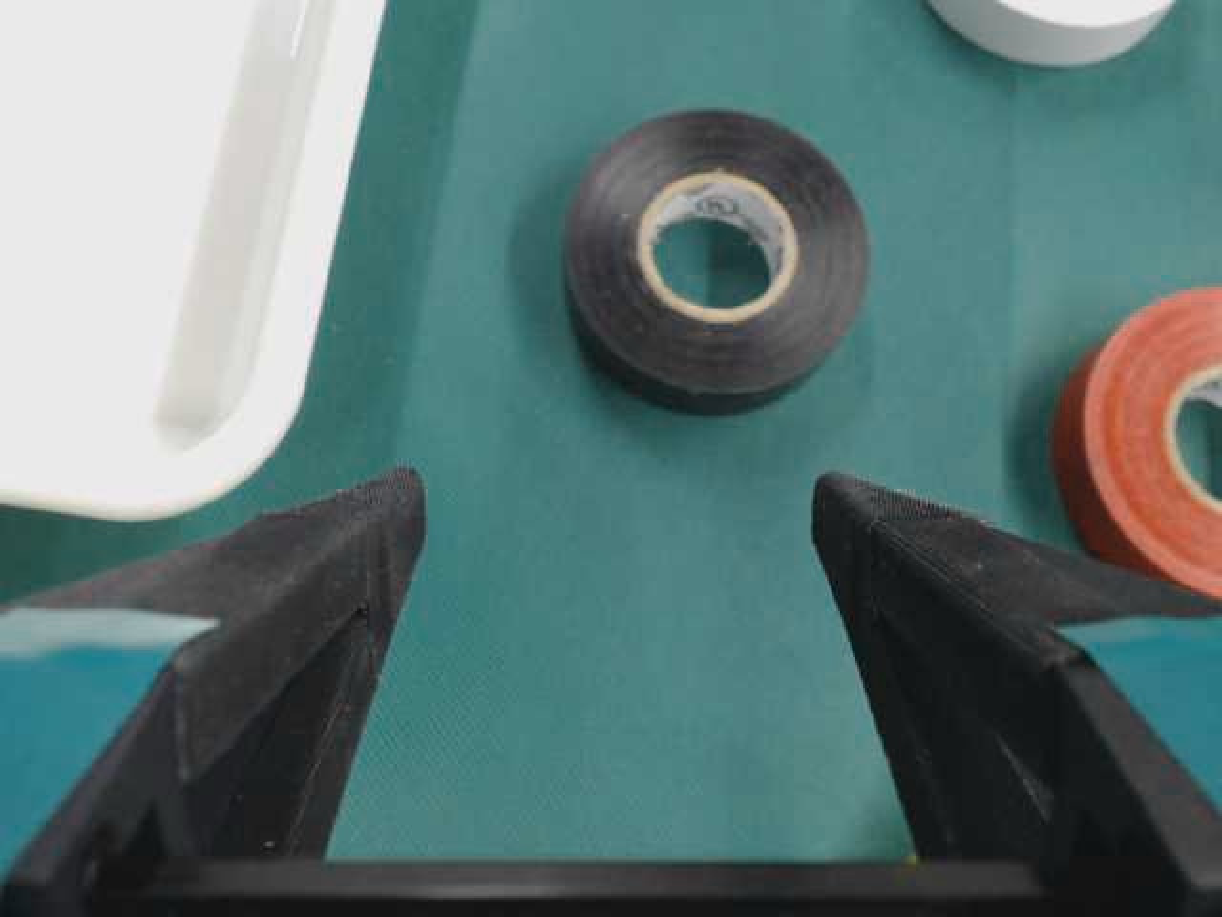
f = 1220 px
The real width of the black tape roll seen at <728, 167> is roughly 2.7 inches.
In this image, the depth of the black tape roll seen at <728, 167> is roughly 11.1 inches.
